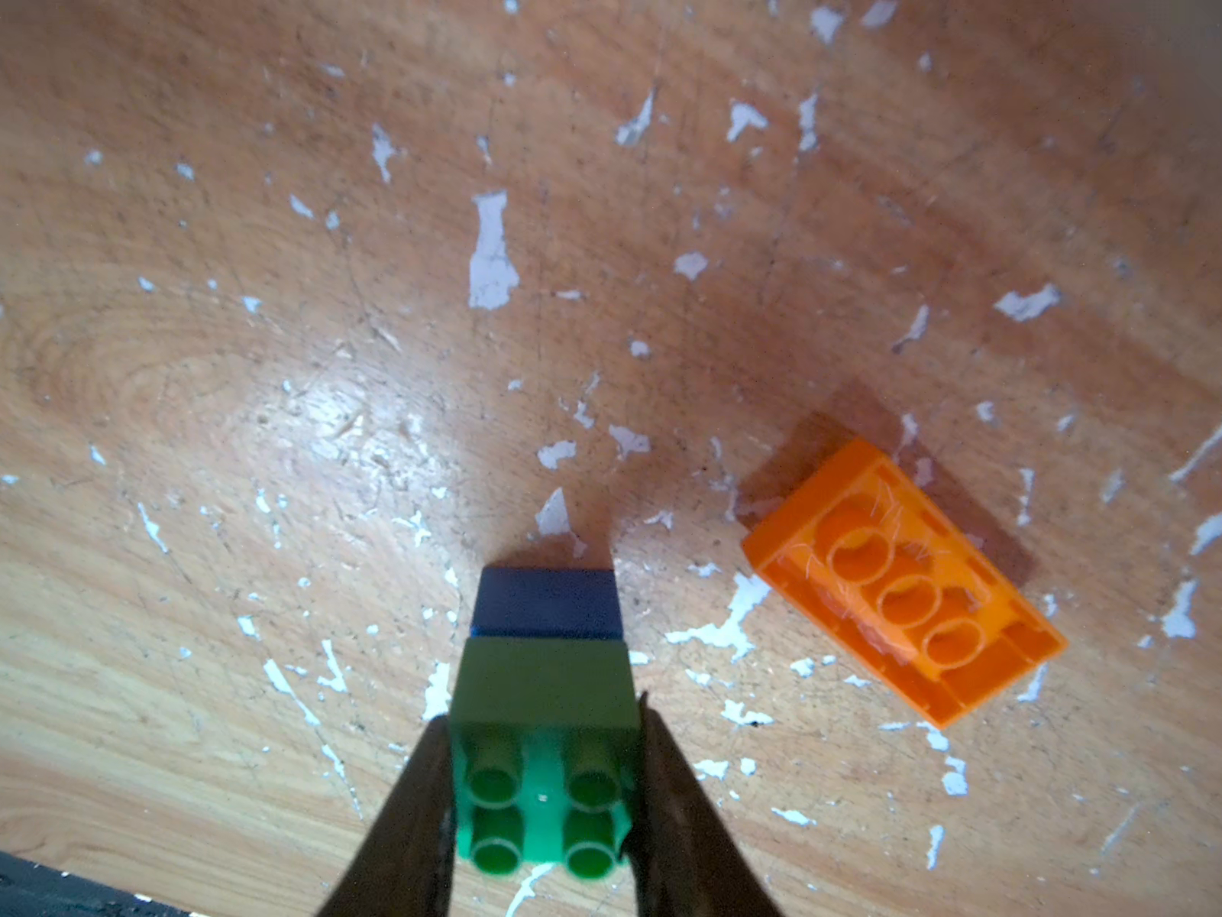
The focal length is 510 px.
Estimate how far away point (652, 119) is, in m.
0.089
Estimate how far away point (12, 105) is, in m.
0.091
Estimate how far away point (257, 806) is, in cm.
15.6
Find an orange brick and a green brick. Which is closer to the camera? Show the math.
Orange brick: at (858, 549), depth ≈ 10.5 cm
Green brick: at (547, 714), depth ≈ 8.3 cm
Depths: 8.3 < 10.5
Answer: green brick
